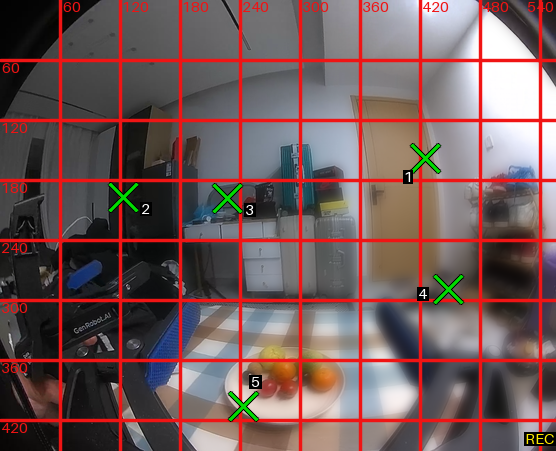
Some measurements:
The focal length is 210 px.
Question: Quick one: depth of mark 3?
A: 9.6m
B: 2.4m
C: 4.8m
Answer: B

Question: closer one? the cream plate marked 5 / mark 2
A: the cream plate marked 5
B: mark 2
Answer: A

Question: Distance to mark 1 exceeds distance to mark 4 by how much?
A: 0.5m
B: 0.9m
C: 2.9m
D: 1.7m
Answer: A

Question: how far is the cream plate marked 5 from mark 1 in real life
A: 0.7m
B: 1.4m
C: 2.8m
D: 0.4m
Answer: C

